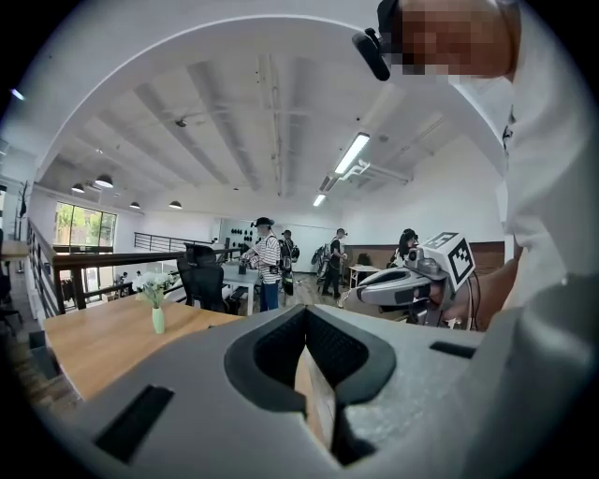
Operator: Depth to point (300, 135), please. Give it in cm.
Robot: 261 cm
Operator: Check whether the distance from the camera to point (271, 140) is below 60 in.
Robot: no
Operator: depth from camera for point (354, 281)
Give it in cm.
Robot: 368 cm
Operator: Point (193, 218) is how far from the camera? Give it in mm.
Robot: 4854 mm
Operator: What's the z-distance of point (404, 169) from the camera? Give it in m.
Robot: 2.74 m
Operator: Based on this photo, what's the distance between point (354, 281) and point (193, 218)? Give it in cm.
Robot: 624 cm
